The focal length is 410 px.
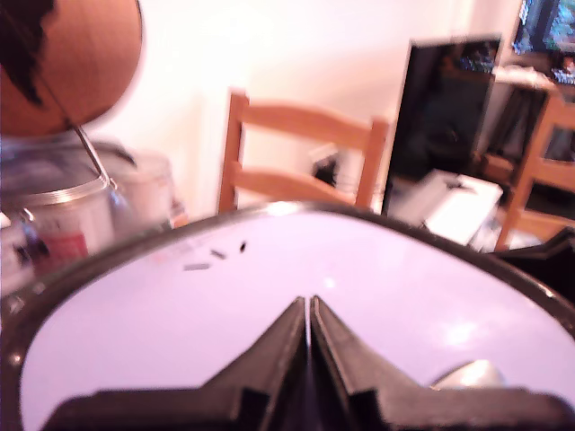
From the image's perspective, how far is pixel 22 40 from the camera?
34.3 cm

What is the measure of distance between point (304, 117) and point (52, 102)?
0.45 metres

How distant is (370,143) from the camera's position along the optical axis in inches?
27.83

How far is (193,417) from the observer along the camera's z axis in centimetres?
5.4

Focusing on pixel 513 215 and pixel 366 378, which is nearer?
pixel 366 378

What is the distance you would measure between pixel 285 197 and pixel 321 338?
0.72 m

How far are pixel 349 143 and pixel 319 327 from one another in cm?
64.8

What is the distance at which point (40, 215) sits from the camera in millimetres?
428

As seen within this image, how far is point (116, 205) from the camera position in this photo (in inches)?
19.97

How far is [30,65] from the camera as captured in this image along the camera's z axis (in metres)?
0.36

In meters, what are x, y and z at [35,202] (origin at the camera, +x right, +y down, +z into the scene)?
(-0.263, -0.012, 0.421)

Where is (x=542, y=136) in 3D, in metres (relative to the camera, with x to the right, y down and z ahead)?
(0.599, -0.184, 0.974)

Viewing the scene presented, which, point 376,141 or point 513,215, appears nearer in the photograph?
point 376,141

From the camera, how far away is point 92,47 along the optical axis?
1.266 ft

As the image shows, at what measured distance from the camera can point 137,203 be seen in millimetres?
528

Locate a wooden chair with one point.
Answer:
[296,162]

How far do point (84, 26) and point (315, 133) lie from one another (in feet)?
1.48

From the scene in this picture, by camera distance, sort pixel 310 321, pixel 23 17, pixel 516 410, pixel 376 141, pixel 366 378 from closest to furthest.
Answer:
pixel 516 410 < pixel 366 378 < pixel 310 321 < pixel 23 17 < pixel 376 141
